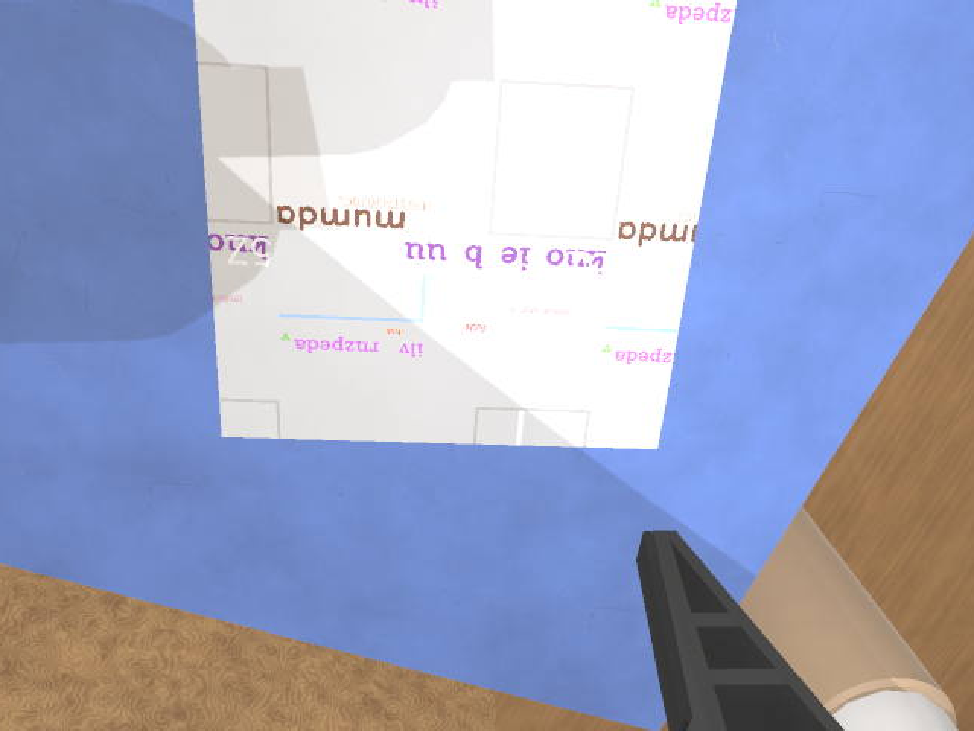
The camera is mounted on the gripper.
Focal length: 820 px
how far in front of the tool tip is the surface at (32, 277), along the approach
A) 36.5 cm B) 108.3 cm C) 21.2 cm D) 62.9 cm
C
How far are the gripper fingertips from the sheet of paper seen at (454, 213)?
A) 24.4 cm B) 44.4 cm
A
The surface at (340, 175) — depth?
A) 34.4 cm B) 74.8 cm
A
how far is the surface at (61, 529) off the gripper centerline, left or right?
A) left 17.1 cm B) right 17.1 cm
A
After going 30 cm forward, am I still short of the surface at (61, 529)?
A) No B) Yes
A
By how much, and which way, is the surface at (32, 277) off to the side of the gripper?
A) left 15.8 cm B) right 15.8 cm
A
